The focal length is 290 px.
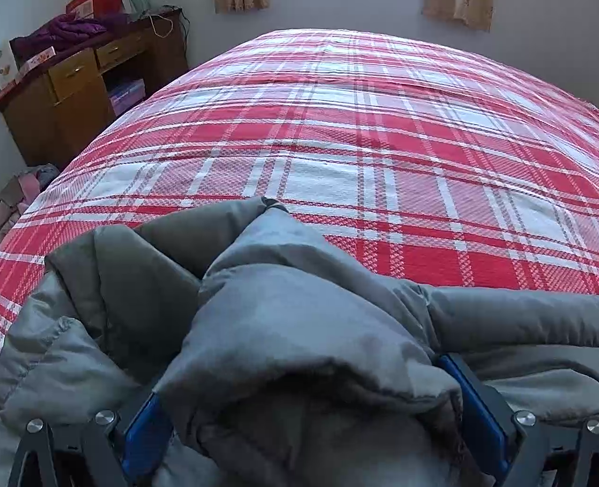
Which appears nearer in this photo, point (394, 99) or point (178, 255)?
point (178, 255)

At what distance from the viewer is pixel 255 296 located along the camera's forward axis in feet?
0.266

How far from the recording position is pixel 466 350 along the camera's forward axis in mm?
101

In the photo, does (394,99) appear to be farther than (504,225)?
Yes

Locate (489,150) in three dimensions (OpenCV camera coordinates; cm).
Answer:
(18.7, -9.8, 23.6)

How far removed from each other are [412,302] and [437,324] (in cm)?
1.5

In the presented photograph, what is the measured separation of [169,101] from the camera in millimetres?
351

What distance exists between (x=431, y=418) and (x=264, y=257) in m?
0.075

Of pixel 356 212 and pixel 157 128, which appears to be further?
pixel 157 128

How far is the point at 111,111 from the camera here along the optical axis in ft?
3.697

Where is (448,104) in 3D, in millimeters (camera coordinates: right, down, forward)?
(189, -186, 312)

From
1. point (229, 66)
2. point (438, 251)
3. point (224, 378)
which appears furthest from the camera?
point (229, 66)

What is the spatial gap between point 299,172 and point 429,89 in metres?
0.295

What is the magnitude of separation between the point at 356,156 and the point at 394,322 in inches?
6.29

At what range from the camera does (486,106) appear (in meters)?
0.328

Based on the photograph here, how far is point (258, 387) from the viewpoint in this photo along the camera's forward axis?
0.065 m

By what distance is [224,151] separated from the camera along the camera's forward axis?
23.1 centimetres

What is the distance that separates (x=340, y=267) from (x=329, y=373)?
0.040 meters

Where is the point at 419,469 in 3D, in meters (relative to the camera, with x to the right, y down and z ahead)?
(0.032, 0.061, 0.056)

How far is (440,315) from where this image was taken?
10.4 centimetres

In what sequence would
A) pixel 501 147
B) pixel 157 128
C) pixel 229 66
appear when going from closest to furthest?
pixel 501 147 < pixel 157 128 < pixel 229 66

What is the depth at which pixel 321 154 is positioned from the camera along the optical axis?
8.65 inches

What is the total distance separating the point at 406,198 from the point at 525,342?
0.386ft
